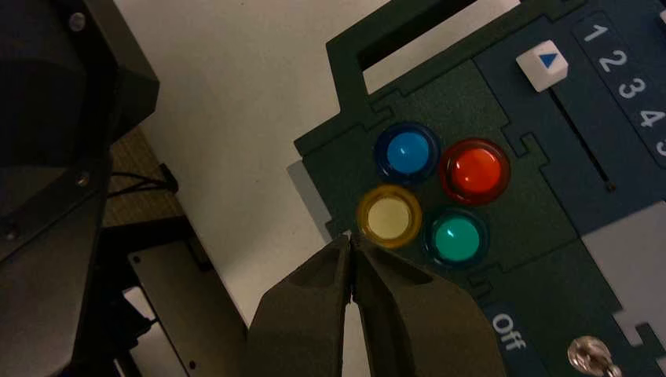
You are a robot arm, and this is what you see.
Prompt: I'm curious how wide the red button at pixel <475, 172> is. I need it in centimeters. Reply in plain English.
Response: To grasp the red button at pixel <475, 172>, the gripper must open about 3.1 cm.

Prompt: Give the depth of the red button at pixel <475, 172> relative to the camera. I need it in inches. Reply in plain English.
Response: The estimated depth of the red button at pixel <475, 172> from the camera is 6.1 in.

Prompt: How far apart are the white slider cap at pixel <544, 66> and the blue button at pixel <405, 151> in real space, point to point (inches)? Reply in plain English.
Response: The white slider cap at pixel <544, 66> and the blue button at pixel <405, 151> sit about 2.7 in from each other.

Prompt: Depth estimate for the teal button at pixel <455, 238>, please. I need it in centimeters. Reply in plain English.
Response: The range from the camera to the teal button at pixel <455, 238> is 15.7 cm.

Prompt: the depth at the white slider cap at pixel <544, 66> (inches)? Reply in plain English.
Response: The estimated depth of the white slider cap at pixel <544, 66> from the camera is 5.6 in.

